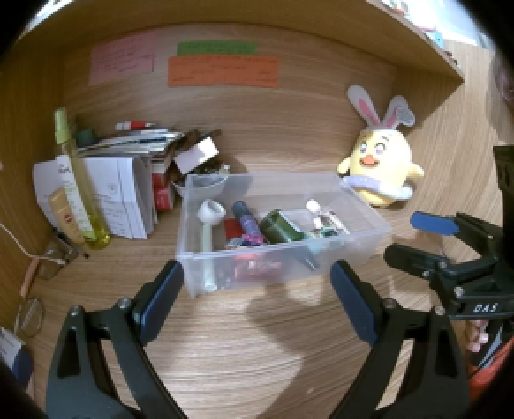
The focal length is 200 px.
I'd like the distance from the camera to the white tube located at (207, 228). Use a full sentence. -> Relative to the camera, the white tube located at (207, 228) sits at a depth of 279mm.
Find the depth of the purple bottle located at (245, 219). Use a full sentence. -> The z-distance from the camera to the purple bottle located at (245, 219) is 281mm.
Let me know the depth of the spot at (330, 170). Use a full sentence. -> The z-distance from the camera to the spot at (330, 170) is 473mm.
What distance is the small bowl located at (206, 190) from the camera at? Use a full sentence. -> The small bowl located at (206, 190) has a depth from the camera of 305mm.
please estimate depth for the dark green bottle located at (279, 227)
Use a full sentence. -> The distance from the camera to the dark green bottle located at (279, 227) is 256mm.
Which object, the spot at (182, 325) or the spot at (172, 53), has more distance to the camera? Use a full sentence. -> Looking at the spot at (182, 325) and the spot at (172, 53), the one further back is the spot at (172, 53).
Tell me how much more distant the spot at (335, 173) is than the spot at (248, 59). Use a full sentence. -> Depth-wise, the spot at (335, 173) exceeds the spot at (248, 59) by 187mm.
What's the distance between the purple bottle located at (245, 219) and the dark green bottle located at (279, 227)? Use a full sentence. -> The purple bottle located at (245, 219) and the dark green bottle located at (279, 227) are 53mm apart.
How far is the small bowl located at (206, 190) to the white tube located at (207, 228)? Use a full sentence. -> The actual distance between the small bowl located at (206, 190) and the white tube located at (207, 228) is close to 63mm.
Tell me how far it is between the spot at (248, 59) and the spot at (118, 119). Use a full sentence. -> The direct distance between the spot at (248, 59) and the spot at (118, 119) works out to 278mm.
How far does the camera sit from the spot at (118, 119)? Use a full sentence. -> From where the picture was taken, the spot at (118, 119) is about 289mm away.
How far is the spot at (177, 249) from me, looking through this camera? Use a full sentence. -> From where the picture was taken, the spot at (177, 249) is about 165mm away.
